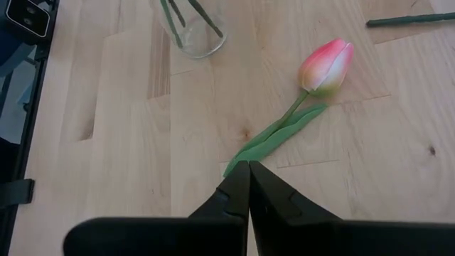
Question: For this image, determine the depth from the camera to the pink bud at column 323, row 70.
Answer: 16.2cm.

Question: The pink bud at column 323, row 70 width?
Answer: 2.9cm.

